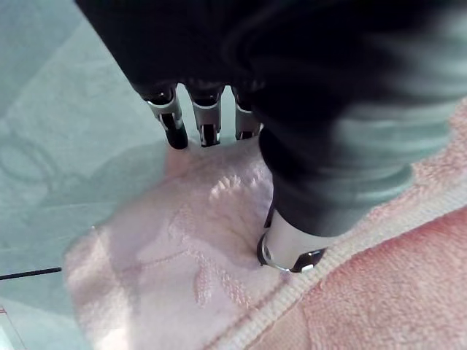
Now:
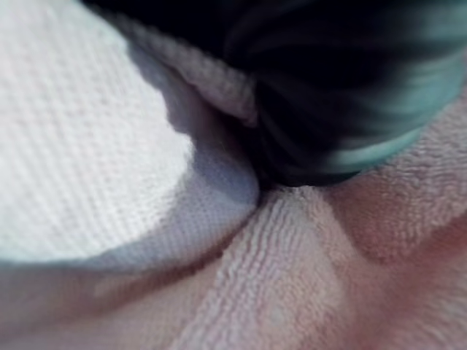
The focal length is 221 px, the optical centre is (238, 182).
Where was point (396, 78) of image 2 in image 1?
moved
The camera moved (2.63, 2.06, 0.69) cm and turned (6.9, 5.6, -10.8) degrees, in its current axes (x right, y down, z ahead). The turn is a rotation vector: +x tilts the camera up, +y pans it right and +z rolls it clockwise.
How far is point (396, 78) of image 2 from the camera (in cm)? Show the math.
In image 1: it moved, so can't triangulate
Estimated depth ≈ 4.7 cm
